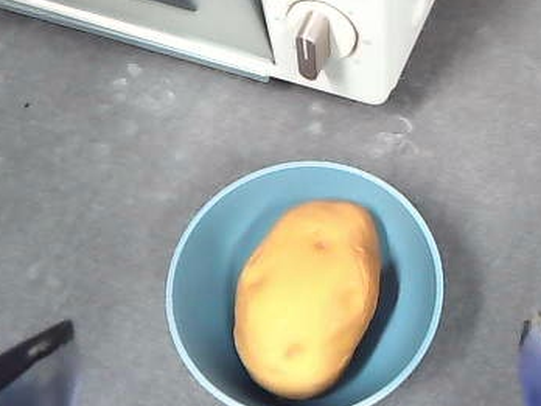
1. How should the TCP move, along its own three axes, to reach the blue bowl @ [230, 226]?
Go 33 mm left, 62 mm down and 201 mm forward.
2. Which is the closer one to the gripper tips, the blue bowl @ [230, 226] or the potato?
The answer is the potato.
